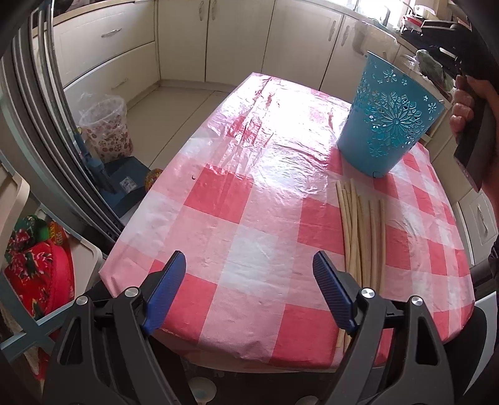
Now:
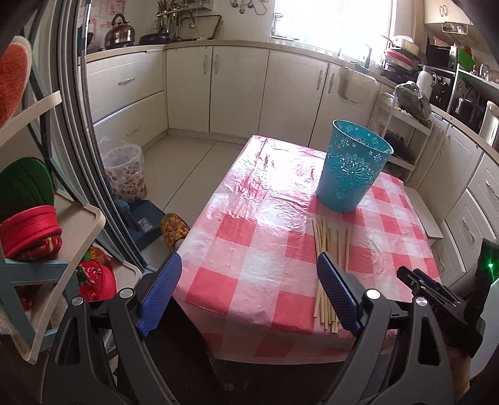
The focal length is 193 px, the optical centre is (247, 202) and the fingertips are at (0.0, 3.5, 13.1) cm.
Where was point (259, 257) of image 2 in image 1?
[254, 243]
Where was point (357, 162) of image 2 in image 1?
[406, 108]
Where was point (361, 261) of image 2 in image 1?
[398, 249]
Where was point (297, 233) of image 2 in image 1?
[315, 202]
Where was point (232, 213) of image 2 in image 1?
[214, 167]
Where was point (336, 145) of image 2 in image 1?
[375, 79]
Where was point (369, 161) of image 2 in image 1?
[421, 110]
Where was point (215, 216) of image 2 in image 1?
[187, 173]
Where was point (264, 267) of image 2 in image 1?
[263, 260]
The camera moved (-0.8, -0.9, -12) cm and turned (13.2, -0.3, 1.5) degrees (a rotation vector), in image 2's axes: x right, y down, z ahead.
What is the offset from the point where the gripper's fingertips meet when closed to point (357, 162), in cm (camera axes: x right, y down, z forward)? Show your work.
Match in image 1: (406, 108)
Lens distortion: too large to triangulate
Depth ≈ 27.9 cm
Right of the camera ≈ 18.2 cm
Down from the camera ≈ -6.7 cm
From the fingertips = (right, down, depth) − fingertips = (18.2, -6.7, 27.9) − (0.0, 3.5, 13.1) = (18.2, -10.2, 14.8) cm
If I closed now, would that point be between the fingertips? no
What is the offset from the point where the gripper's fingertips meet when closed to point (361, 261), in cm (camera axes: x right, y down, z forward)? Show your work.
Match in image 1: (398, 249)
Lens distortion: too large to triangulate
Depth ≈ 27.9 cm
Right of the camera ≈ 19.7 cm
Down from the camera ≈ 10.1 cm
From the fingertips = (right, down, depth) − fingertips = (19.7, 10.1, 27.9) − (0.0, 3.5, 13.1) = (19.7, 6.6, 14.8) cm
If I closed now, would that point be between the fingertips? no
